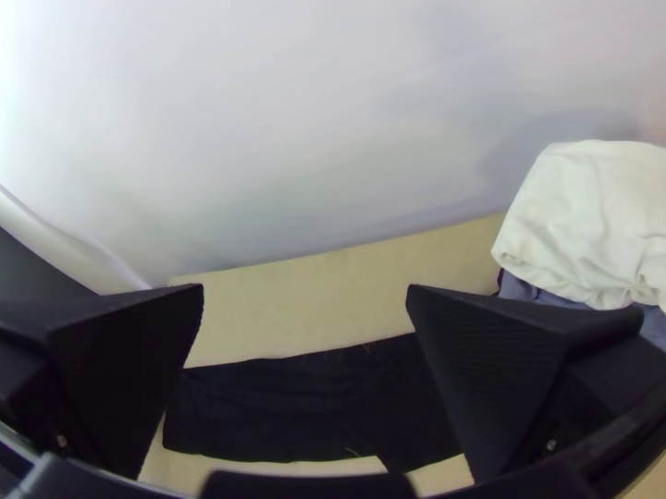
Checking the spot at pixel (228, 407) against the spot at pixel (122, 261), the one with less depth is the spot at pixel (228, 407).
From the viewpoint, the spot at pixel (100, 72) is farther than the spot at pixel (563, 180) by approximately 10.6cm.
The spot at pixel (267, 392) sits 50.8cm from the camera.
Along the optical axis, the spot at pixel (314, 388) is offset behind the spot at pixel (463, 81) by 10.1cm.
